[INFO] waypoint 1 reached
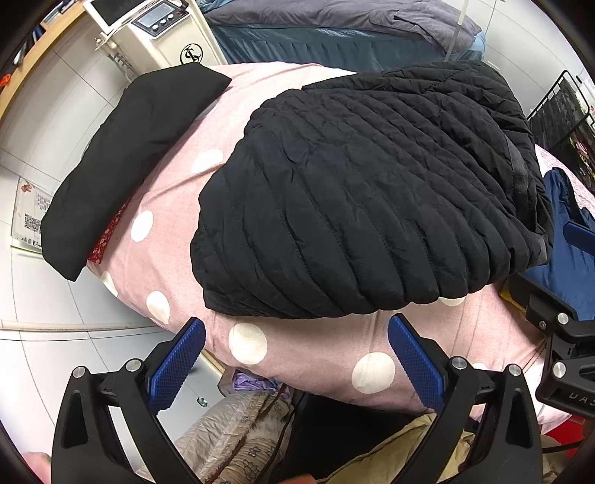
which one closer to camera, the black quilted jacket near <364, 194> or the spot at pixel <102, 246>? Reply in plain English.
The black quilted jacket near <364, 194> is closer to the camera.
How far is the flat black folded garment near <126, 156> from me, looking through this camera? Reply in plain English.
I'd estimate 34.3 cm.
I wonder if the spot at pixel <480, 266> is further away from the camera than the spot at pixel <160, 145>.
Nope.
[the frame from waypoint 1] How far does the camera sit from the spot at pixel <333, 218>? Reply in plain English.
Somewhere near 15.1 cm.
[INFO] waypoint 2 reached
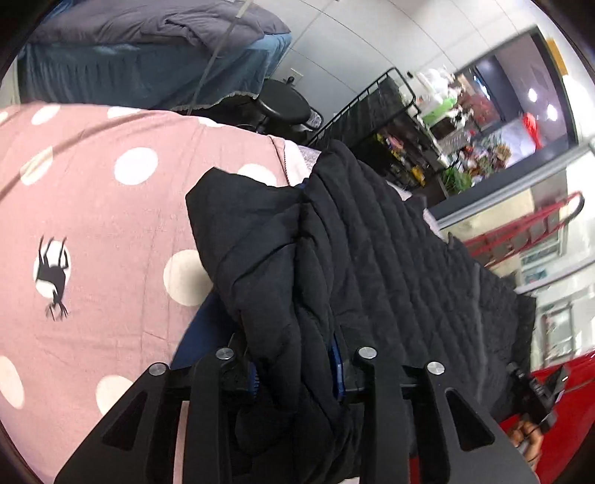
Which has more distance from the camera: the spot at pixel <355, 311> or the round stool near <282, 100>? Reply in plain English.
It would be the round stool near <282, 100>.
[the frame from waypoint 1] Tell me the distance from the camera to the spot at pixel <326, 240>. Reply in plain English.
Roughly 15.1 cm from the viewpoint.
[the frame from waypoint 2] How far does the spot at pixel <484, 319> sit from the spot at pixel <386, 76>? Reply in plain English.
Looks like 108.6 cm.
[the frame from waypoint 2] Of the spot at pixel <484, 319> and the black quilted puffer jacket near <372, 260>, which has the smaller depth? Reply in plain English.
Closer: the black quilted puffer jacket near <372, 260>
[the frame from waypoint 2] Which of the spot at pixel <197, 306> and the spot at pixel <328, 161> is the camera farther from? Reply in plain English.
My answer is the spot at pixel <197, 306>.
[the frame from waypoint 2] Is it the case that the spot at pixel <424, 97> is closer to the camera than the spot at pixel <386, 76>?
Yep.
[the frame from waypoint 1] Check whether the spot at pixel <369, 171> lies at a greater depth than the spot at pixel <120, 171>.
Nope.
